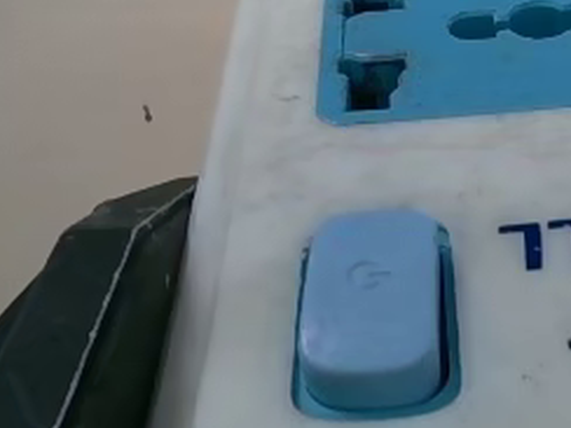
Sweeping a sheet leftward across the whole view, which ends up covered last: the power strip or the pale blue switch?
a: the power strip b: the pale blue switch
b
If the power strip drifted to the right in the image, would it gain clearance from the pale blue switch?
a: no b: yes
b
